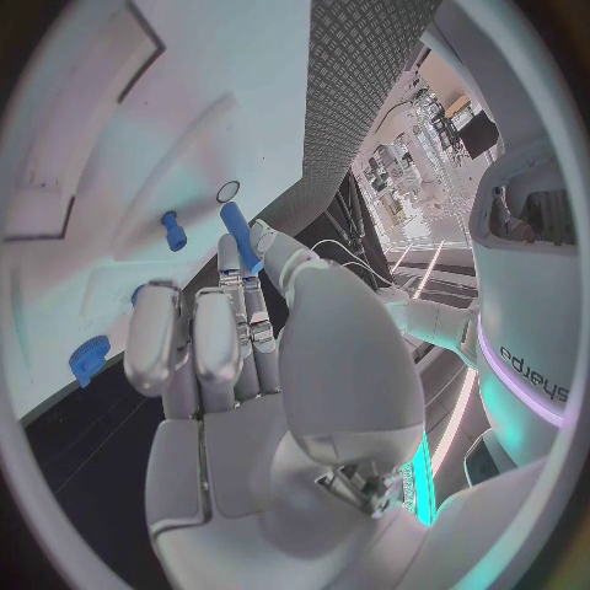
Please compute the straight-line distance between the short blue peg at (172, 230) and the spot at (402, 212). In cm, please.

About 404.8 centimetres.

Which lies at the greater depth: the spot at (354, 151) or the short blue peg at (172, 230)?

The spot at (354, 151).

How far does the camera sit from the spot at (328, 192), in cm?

About 38.5 centimetres.

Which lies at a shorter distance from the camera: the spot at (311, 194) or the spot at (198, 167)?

The spot at (198, 167).

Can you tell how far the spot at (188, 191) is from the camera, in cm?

About 9.0 centimetres.

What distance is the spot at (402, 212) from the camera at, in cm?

About 293.7 centimetres.

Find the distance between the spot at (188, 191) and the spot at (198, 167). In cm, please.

About 1.6 centimetres.

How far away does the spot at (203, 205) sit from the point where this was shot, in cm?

About 11.6 centimetres.

